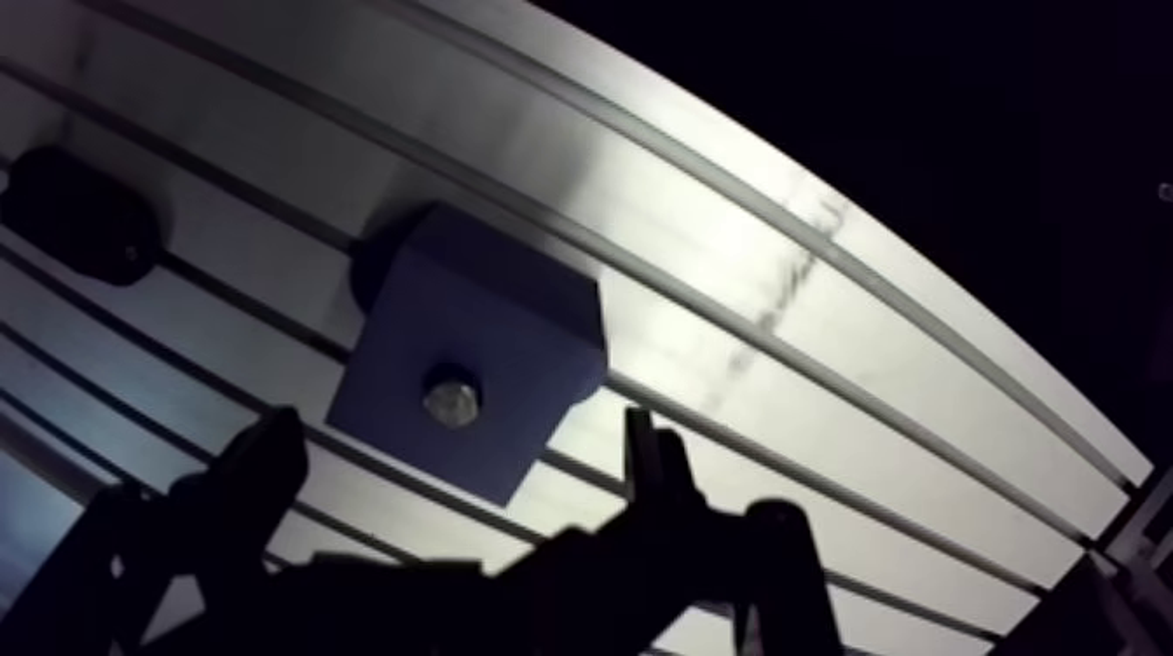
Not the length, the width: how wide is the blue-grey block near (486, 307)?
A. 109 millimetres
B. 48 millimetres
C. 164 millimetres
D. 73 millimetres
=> D
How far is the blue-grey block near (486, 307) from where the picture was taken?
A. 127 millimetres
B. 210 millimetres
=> B
